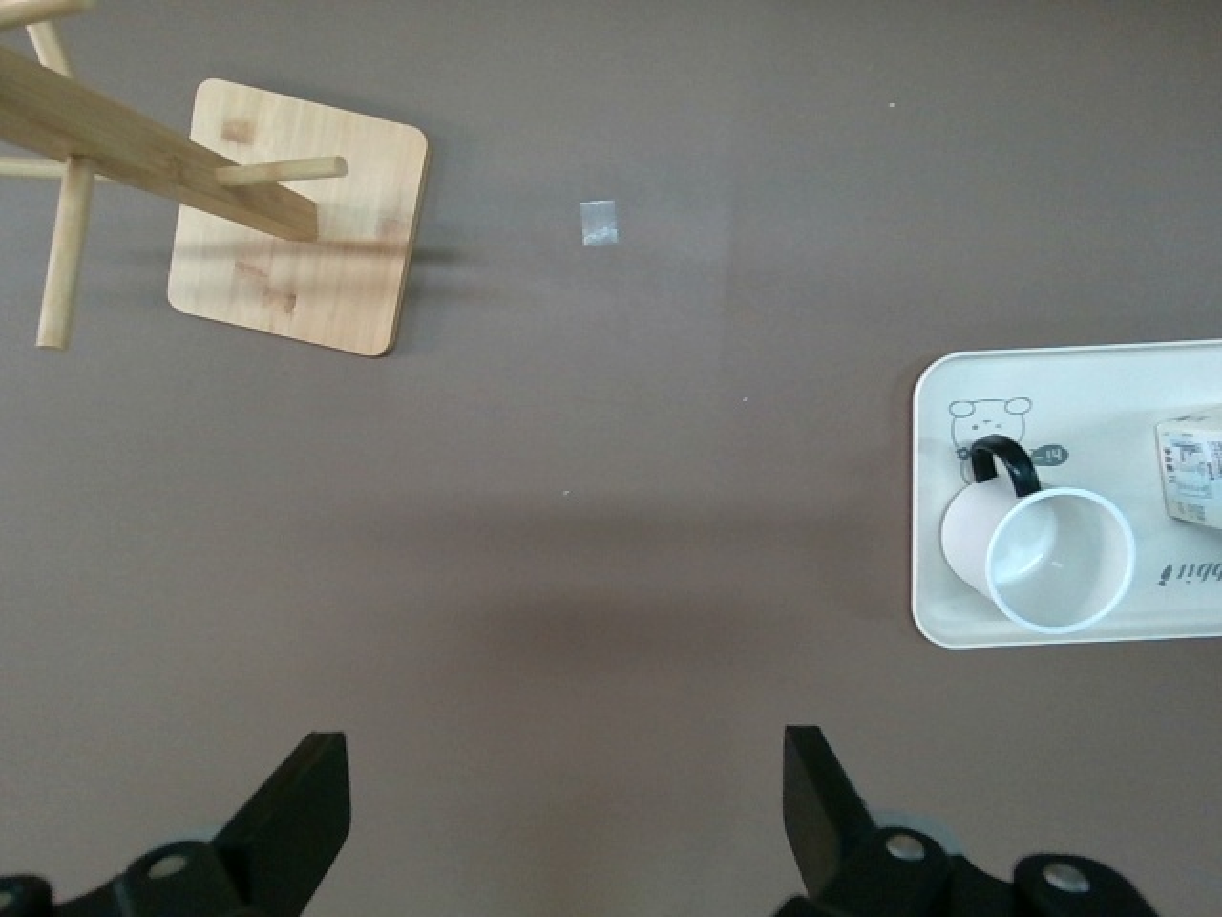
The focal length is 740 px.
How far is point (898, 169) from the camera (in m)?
0.507
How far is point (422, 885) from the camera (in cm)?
58.3
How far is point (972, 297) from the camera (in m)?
0.518
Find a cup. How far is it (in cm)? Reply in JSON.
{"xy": [1039, 560], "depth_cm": 54.3}
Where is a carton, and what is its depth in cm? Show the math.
Position in the image: (1192, 469)
Edge pixels: (1188, 417), (1188, 522)
Size in the image = 522 - 417 = 105 px
True size ≈ 7.5 cm
Depth = focal length * true size / size in the image = 740 * 7.5 / 105 = 52.9 cm
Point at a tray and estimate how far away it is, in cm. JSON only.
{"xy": [936, 497], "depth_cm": 53.6}
